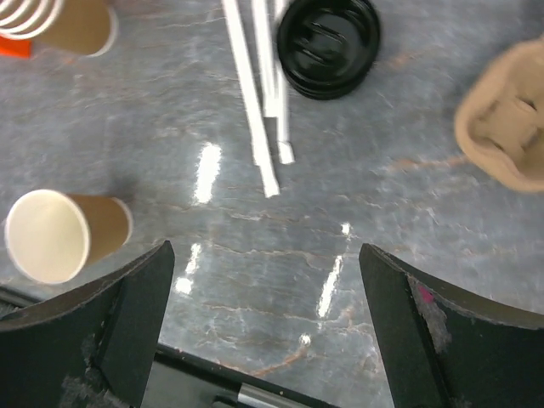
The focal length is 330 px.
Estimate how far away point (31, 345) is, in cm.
6.0
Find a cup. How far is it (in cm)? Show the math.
Pixel: (59, 233)
Edge pixels: (62, 282), (72, 195)
Apparent size = sqrt((72 - 62)^2 + (282 - 195)^2) = 88 px
Actual size ≈ 8.1 cm
Distance from the camera = focal length * actual size / apparent size = 330 * 8.1 / 88 = 30.4 cm
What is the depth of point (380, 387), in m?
0.358
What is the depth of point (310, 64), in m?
0.295
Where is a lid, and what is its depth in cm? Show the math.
Pixel: (327, 37)
Edge pixels: (278, 49), (377, 49)
Apparent size = 377 - 278 = 99 px
Actual size ≈ 8.3 cm
Distance from the camera = focal length * actual size / apparent size = 330 * 8.3 / 99 = 27.7 cm
